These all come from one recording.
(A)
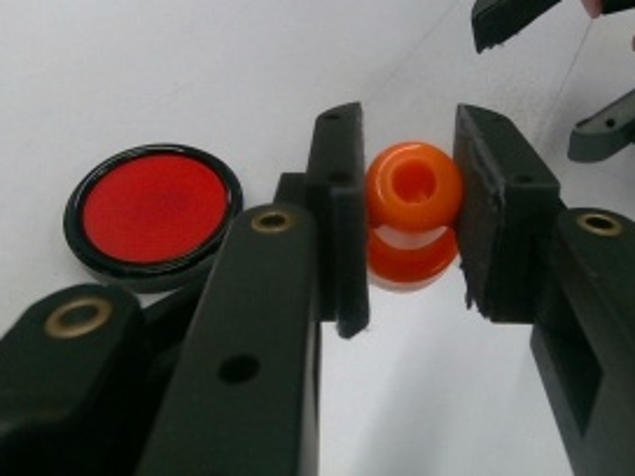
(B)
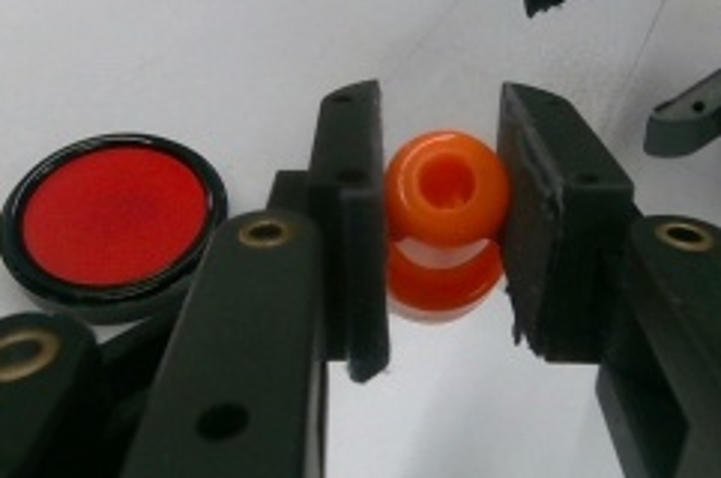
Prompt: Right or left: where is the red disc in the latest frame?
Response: left

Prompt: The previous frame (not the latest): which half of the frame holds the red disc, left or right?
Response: left

